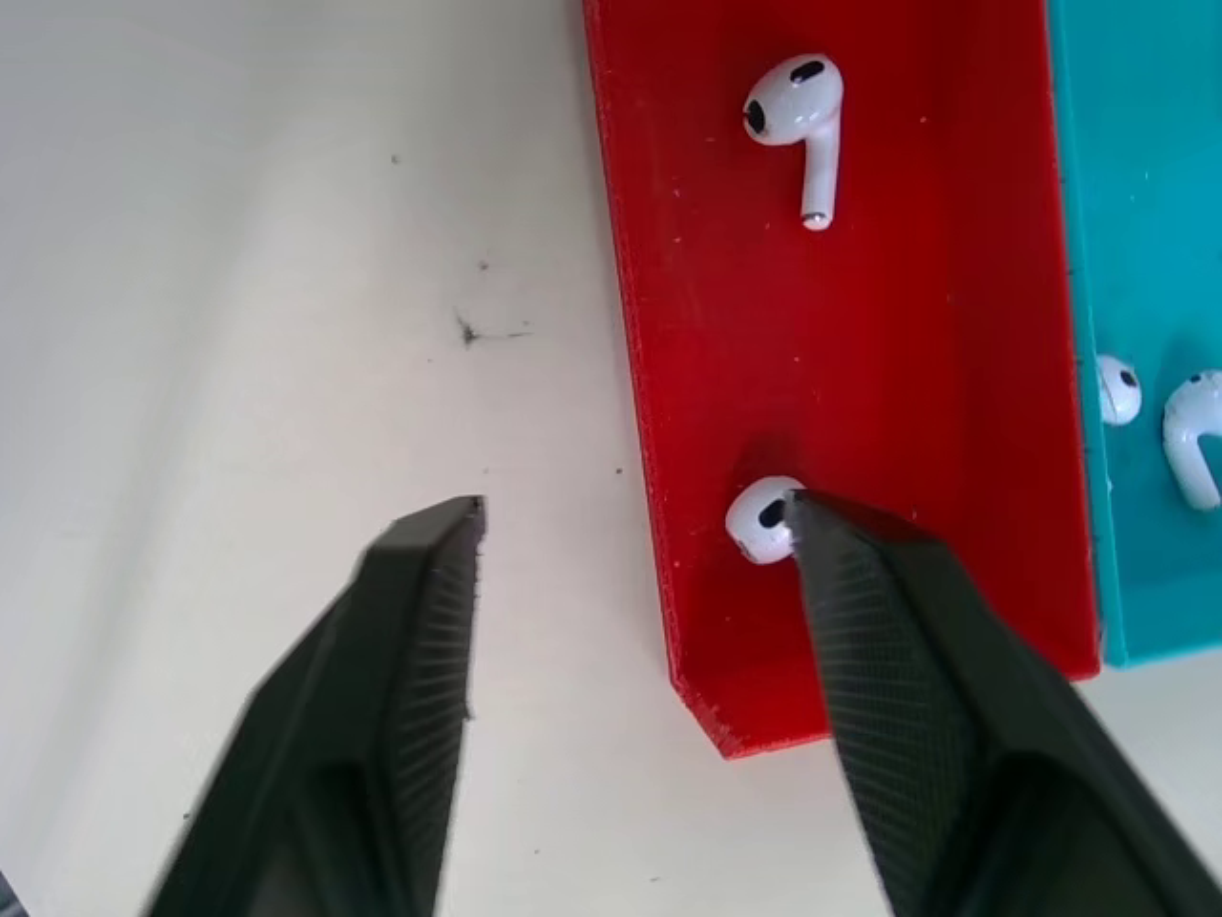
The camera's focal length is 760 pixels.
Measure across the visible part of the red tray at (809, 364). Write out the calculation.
Physical size ≈ 8.1 cm
Endpoints: (635, 380), (1072, 342)
Size in pixels = sqrt((1072 - 635)^2 + (380 - 342)^2) = 439 px
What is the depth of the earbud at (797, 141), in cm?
15.9
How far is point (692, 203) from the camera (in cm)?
15.7
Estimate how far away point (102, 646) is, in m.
0.156
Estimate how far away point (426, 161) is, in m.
0.160
